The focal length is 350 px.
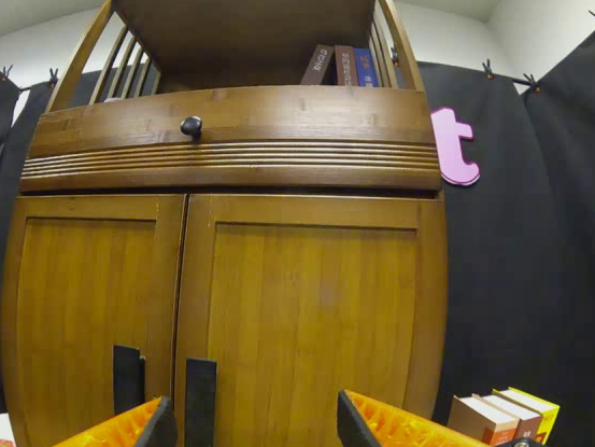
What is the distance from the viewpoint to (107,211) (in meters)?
0.360

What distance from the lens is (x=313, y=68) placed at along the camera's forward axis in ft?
2.053

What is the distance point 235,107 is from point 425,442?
0.401m

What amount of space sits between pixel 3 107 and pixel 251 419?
142.6cm

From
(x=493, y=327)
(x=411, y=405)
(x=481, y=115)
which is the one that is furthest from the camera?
(x=481, y=115)

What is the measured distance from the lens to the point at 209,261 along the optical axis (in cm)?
34.6

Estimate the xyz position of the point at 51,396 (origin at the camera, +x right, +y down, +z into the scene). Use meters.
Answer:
(-0.315, 0.260, 0.308)

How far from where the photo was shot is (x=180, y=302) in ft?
1.106

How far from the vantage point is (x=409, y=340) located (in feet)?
1.039

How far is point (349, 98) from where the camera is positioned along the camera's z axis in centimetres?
38.6

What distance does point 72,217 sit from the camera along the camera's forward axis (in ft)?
1.183

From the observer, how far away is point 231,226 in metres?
0.353

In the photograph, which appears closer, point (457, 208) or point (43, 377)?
point (43, 377)

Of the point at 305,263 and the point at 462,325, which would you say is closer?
the point at 305,263

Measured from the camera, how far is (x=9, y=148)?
2.937ft

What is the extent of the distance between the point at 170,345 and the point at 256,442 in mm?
156

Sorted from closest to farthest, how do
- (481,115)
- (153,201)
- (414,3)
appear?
(153,201), (481,115), (414,3)

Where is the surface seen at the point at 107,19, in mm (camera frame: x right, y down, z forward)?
(-383, -506, 528)

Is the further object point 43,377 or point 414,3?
point 414,3

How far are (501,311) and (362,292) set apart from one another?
689mm

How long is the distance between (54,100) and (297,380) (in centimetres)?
58.1

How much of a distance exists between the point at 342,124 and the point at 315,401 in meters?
0.339

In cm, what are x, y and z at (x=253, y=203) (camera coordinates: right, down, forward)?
(-4.6, -2.4, 35.7)
